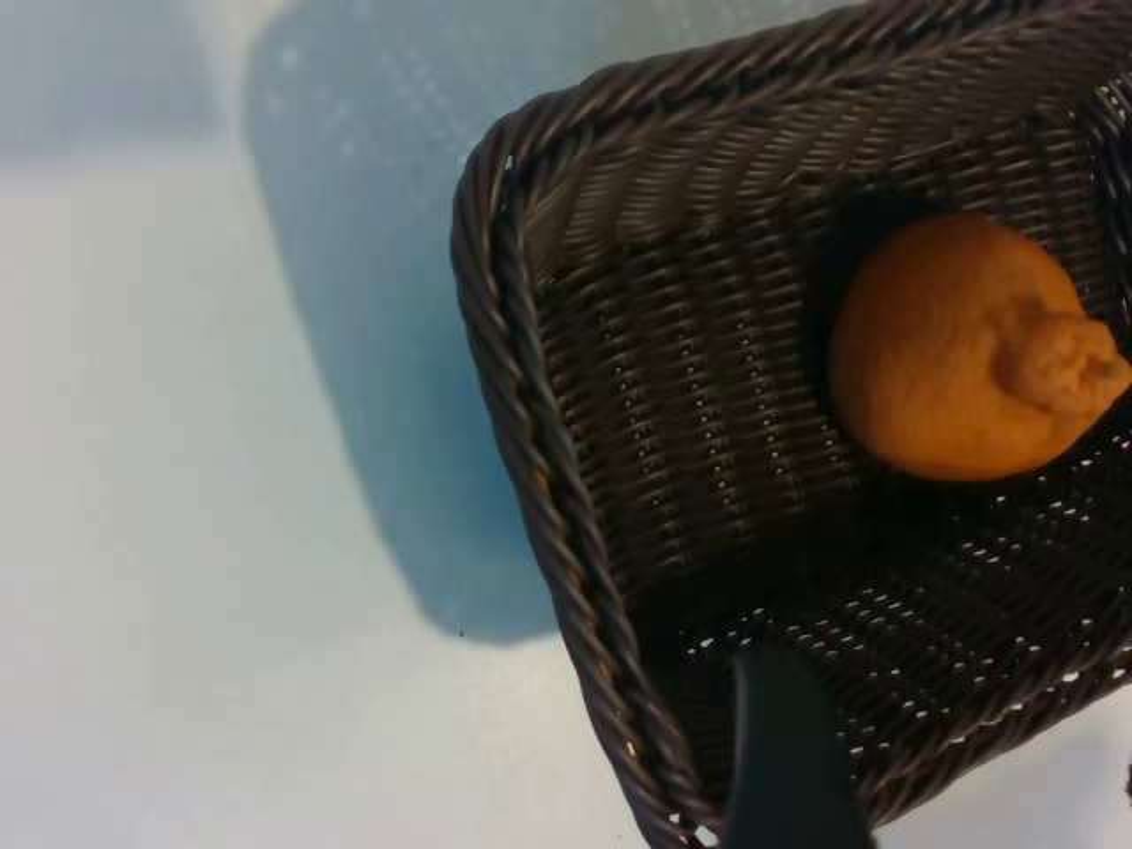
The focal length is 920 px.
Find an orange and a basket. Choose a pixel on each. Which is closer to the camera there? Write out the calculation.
Orange: at (964, 354), depth ~ 30.3 cm
Basket: at (533, 407), depth ~ 22.8 cm
Depths: 22.8 < 30.3
Closer to the camera: basket
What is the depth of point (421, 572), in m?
0.326
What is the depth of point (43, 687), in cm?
28.6
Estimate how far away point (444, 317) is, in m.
0.317
